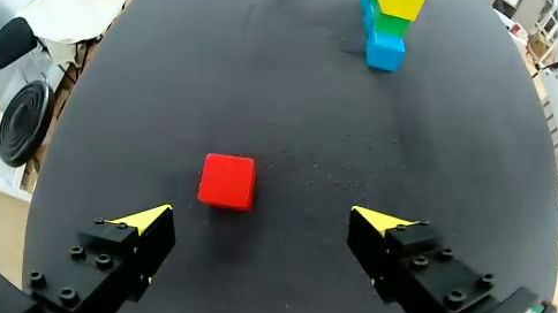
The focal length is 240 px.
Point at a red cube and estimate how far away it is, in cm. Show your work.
Pixel: (230, 176)
Edges: (223, 206), (232, 155)
Size in the image = sqrt((232 - 223)^2 + (206 - 155)^2) = 52 px
Physical size ≈ 3.2 cm
Distance from the camera = focal length * physical size / size in the image = 240 * 3.2 / 52 = 14.8 cm
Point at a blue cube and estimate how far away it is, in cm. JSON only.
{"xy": [385, 50], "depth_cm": 19.2}
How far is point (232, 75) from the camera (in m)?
0.22
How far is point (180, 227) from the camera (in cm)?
15.7
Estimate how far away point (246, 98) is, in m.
0.20
